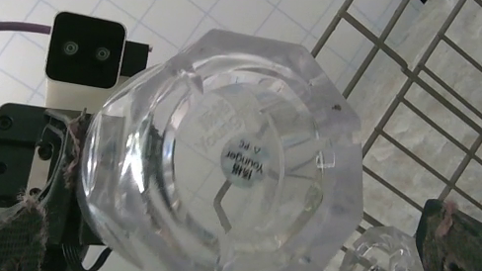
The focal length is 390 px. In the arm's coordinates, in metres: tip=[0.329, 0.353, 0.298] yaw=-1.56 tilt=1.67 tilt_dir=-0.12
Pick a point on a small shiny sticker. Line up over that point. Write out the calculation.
Small shiny sticker: at (244, 154)
Going straight down, the gripper lands at: (234, 225)
Error right in the picture ≈ 0.015 m
Error up in the picture ≈ 0.005 m
Picture right, in the arm's axes = (cos(yaw), sin(yaw)) = (cos(-1.56), sin(-1.56)) = (0.011, -1.000)
Picture up, in the arm's axes = (-sin(yaw), cos(yaw)) = (1.000, 0.011)
Move = error right × picture right + error up × picture up = 0.015 × (0.011, -1.000) + 0.005 × (1.000, 0.011) = (0.005, -0.015) m
Goal = tip + move = (0.329, 0.353) + (0.005, -0.015) = (0.334, 0.338) m
Length of the move = √(0.005² + (-0.015)²) = 0.016 m
Lined up already (within 0.02 m)? 0.016 < 0.02, so yes
